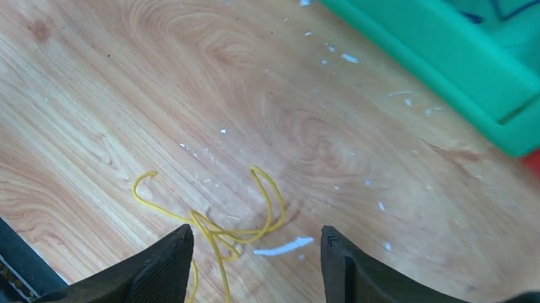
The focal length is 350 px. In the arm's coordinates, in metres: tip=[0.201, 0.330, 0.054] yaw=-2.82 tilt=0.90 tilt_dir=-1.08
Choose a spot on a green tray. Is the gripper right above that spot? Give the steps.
Green tray: pixel (520, 70)
Where the gripper would land: (277, 226)
Error right in the image: about 0.100 m
Error up in the image: about 0.063 m
Image right, in the arm's axes = (cos(yaw), sin(yaw)) = (cos(-2.82), sin(-2.82)) = (-0.949, -0.316)
Image up, in the arm's axes = (-sin(yaw), cos(yaw)) = (0.316, -0.949)
Move = error right * image right + error up * image up = 0.100 * (-0.949, -0.316) + 0.063 * (0.316, -0.949) = (-0.075, -0.091) m
Goal = tip + move = (0.201, 0.330) + (-0.075, -0.091) = (0.126, 0.239) m
Distance to move = sqrt((-0.075)^2 + (-0.091)^2) = 0.118 m
Lined up (within 0.02 m)? 0.118 >= 0.02, so no
